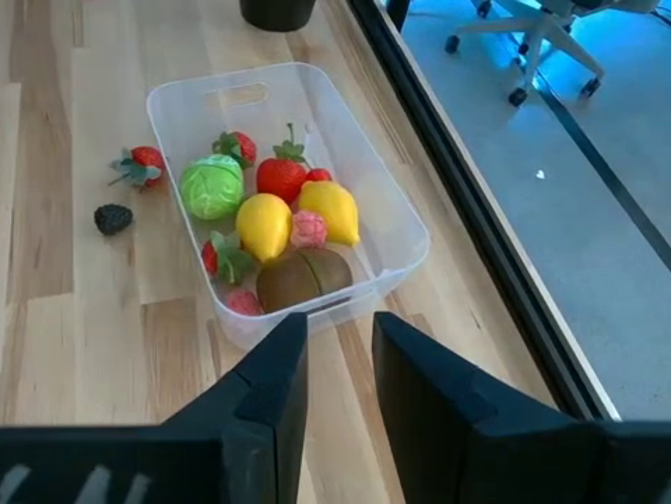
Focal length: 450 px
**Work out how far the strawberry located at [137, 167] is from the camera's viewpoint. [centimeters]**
34.2 centimeters or so.

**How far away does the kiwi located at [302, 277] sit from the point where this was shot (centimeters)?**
It's 30.0 centimeters away.

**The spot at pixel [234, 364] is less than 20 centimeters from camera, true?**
No.

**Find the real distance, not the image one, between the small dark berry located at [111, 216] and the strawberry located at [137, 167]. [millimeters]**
Roughly 45 millimeters in a straight line.

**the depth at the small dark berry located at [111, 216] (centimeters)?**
32.4 centimeters.

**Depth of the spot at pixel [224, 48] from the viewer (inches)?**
Roughly 18.5 inches from the viewpoint.

